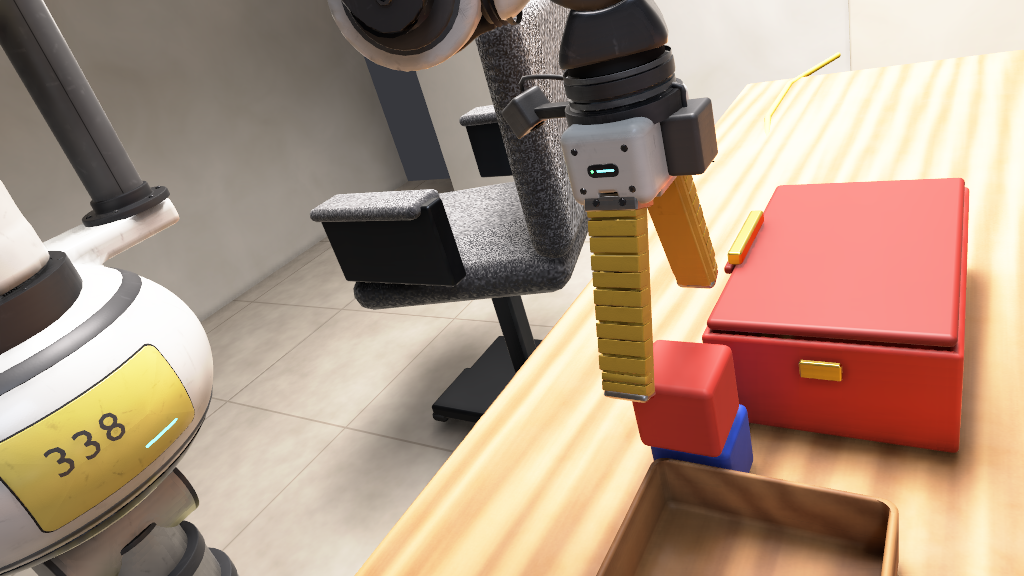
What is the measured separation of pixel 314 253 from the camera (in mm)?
3483

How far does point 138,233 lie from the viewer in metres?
0.70

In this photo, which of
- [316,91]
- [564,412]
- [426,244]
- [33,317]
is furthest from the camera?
[316,91]

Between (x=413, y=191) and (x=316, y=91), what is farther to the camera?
(x=316, y=91)

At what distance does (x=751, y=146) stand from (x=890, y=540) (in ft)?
2.80

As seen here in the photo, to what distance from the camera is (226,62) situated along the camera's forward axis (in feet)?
10.28

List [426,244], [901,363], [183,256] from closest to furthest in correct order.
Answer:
[901,363], [426,244], [183,256]

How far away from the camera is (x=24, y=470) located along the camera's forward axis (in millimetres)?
502

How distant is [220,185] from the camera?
123.34 inches

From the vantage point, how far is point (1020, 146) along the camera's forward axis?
881mm

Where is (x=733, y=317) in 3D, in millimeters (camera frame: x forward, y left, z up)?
(540, -178, -24)

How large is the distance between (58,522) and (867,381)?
63.2 centimetres

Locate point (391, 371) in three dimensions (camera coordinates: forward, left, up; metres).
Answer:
(2.256, 0.405, -0.281)

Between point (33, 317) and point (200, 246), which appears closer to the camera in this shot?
point (33, 317)

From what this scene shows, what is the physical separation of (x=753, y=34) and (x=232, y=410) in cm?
224.2

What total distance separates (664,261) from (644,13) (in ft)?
1.80

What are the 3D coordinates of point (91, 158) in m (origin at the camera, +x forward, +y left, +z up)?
(0.679, 0.425, 0.131)

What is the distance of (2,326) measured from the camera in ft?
1.71

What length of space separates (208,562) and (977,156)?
1.08 meters

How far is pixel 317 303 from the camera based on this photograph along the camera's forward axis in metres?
2.91

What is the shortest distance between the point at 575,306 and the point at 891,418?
1.279 ft

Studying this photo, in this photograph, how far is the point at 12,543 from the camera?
20.35 inches

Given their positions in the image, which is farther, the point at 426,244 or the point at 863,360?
the point at 426,244
